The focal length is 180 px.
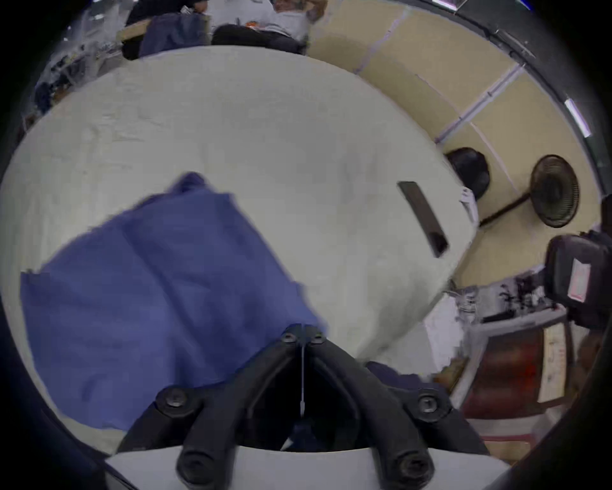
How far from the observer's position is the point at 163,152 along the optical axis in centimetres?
16.7

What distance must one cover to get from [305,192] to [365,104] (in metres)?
0.59

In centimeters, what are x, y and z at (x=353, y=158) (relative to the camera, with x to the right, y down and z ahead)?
(8.4, -15.7, 29.2)

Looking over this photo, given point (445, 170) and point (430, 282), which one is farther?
point (445, 170)

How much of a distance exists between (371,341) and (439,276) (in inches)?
7.53

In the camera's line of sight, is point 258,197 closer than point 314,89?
Yes

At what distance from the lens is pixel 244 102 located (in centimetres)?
26.5

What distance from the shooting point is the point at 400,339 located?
18.8cm

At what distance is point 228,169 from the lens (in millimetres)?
191

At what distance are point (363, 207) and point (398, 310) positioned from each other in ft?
0.48

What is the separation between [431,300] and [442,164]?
66.3cm

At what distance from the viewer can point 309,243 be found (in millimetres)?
190

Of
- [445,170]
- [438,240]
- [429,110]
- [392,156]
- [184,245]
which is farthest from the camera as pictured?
[429,110]

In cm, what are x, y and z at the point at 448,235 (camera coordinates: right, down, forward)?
(32.2, -2.3, 32.7)

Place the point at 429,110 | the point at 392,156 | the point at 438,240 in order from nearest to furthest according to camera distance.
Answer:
1. the point at 438,240
2. the point at 392,156
3. the point at 429,110

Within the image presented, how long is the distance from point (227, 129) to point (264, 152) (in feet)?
0.25

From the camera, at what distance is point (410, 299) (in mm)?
215

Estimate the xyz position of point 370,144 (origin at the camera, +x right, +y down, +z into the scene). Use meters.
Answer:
(0.145, -0.229, 0.349)

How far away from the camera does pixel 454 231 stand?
13.84 inches

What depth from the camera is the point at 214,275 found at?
11.9cm

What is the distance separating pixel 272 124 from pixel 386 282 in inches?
11.68

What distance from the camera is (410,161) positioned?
1.322ft

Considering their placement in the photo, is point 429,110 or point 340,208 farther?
point 429,110
